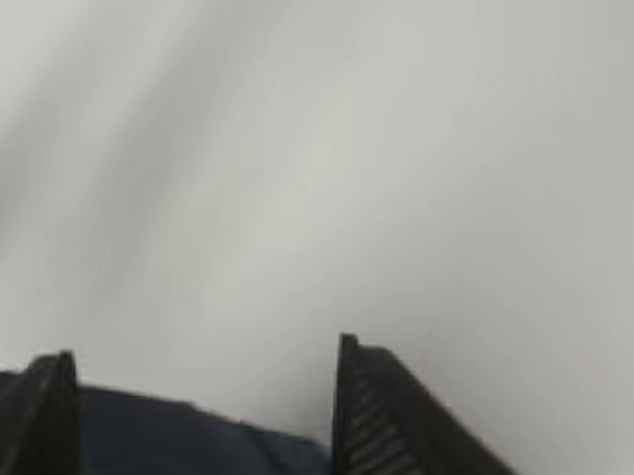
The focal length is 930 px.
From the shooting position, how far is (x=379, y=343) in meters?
0.40

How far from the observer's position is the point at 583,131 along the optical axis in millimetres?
403

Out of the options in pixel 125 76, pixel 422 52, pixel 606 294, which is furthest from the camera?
pixel 125 76

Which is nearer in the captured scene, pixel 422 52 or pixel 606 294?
pixel 606 294

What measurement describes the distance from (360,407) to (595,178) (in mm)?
307

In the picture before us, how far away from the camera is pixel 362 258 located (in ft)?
1.39

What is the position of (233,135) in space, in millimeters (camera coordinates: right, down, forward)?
(-46, -56, 507)

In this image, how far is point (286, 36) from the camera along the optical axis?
0.53 metres

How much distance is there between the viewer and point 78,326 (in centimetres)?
49.3

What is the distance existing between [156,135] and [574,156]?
0.808 feet

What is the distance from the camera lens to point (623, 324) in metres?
0.35

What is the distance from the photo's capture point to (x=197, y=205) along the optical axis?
49.4 centimetres

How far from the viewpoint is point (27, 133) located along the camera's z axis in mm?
608

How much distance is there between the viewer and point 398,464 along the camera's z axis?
3.60 inches

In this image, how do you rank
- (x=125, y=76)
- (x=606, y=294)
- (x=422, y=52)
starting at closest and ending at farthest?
(x=606, y=294), (x=422, y=52), (x=125, y=76)

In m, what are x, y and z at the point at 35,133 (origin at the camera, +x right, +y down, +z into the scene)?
(-0.188, -0.070, 0.604)

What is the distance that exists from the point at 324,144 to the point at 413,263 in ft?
0.30

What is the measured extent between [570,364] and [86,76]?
0.39m

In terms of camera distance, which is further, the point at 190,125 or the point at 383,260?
the point at 190,125

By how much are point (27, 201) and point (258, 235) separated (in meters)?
0.19

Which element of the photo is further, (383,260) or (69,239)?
(69,239)

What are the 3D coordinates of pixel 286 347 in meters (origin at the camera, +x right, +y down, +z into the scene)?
(-0.014, 0.049, 0.418)

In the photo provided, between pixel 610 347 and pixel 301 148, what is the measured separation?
190 mm
